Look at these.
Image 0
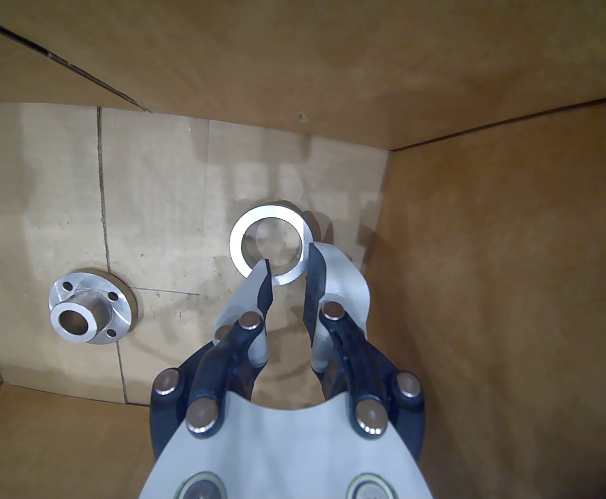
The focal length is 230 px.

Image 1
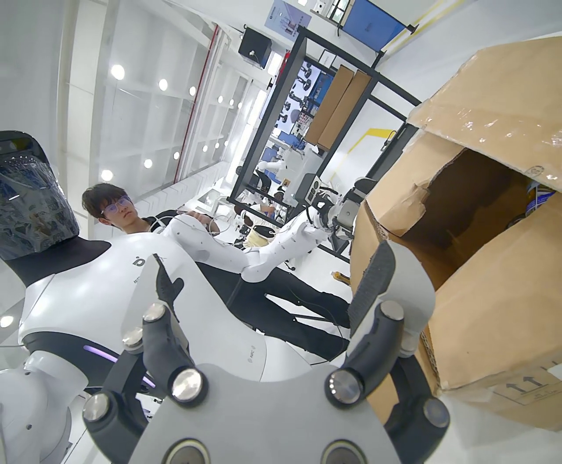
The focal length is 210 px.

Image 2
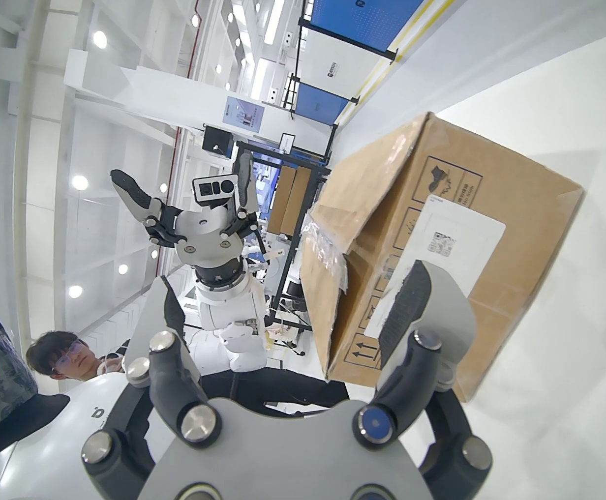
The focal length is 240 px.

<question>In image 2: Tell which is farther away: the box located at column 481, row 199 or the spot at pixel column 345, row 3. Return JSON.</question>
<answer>{"answer": "spot at pixel column 345, row 3"}</answer>
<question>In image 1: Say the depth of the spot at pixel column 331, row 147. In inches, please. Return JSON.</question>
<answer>{"answer_in": 36.2}</answer>
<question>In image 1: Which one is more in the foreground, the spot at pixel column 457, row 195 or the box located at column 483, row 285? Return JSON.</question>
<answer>{"answer": "box located at column 483, row 285"}</answer>
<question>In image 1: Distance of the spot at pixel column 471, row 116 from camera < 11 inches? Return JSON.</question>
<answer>{"answer": true}</answer>
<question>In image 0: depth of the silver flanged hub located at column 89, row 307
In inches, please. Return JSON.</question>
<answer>{"answer_in": 5.5}</answer>
